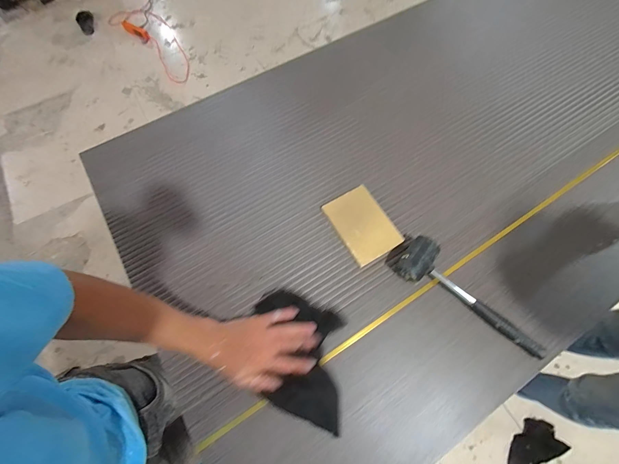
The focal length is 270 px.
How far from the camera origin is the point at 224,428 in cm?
41.2

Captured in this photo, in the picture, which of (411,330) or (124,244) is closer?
(411,330)

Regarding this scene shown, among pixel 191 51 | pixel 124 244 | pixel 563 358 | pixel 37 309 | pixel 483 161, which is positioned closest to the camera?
pixel 37 309

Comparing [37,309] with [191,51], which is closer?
[37,309]

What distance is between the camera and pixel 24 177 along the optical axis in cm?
168.0

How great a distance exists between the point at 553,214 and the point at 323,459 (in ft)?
1.969

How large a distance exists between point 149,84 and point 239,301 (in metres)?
2.121

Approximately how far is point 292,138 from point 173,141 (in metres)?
0.257

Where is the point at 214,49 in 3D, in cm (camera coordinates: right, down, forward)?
(-72.0, -138.7, 207.9)

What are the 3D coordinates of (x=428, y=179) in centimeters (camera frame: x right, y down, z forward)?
(24.9, -11.1, 57.2)

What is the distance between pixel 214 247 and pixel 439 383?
44.8 centimetres

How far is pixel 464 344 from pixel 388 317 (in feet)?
0.418

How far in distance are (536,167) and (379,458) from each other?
0.633 metres

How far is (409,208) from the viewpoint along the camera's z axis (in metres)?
0.546

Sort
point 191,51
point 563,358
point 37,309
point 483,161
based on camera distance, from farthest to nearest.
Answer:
point 191,51, point 563,358, point 483,161, point 37,309

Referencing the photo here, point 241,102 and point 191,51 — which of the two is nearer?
point 241,102

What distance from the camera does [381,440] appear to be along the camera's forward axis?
0.405 meters

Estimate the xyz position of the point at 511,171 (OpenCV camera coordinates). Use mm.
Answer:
(427, -127, 579)

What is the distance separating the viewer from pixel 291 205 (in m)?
0.547

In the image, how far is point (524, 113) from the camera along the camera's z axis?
0.755 m

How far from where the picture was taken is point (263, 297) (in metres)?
0.480

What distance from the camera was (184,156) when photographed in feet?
1.907

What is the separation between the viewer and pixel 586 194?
547mm
